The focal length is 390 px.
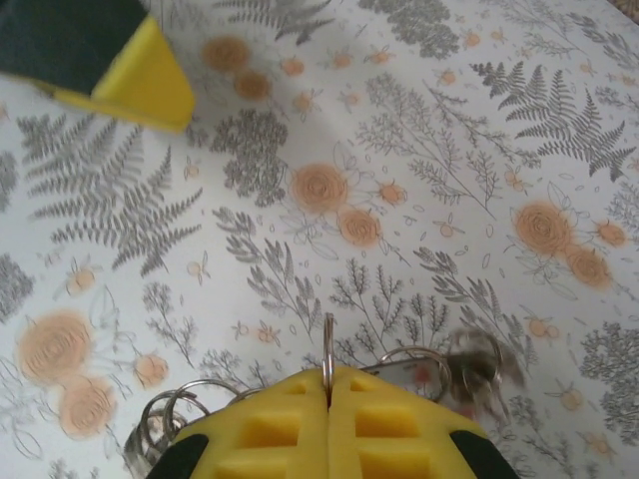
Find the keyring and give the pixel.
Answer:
[328, 344]

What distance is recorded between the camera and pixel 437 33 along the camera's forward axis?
1.188ft

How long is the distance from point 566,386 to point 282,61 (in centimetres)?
32.3

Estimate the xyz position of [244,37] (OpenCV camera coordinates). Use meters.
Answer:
(-0.068, -0.174, 0.334)

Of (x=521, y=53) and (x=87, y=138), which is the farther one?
(x=521, y=53)

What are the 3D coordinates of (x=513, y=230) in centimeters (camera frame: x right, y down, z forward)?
(14.4, -0.7, 29.1)

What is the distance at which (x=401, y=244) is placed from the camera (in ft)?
0.908

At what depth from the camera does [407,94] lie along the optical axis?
1.081 feet

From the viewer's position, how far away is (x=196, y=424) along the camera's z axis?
67 mm

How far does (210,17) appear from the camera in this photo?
339 millimetres

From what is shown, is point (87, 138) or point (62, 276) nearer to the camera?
point (62, 276)

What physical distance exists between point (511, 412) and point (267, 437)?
0.225m

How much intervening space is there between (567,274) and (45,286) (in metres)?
0.354

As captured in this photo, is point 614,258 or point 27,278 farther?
point 614,258

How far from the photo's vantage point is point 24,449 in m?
0.207

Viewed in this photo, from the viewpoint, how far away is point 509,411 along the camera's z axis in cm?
24.2

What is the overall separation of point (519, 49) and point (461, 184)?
0.171m

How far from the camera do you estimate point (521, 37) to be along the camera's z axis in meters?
0.373
